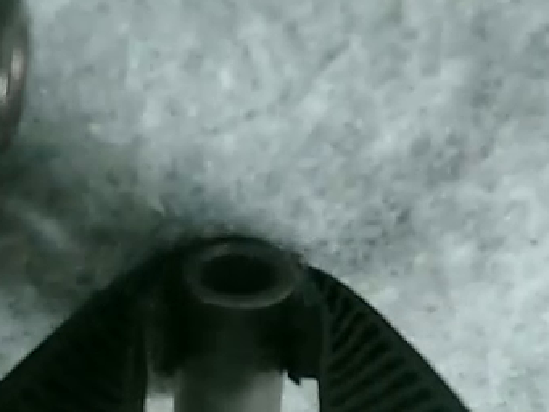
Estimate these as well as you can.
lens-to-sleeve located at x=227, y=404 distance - 110 mm
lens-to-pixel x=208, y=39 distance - 89 mm
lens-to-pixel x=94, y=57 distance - 89 mm
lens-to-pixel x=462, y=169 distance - 107 mm
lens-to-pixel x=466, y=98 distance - 99 mm
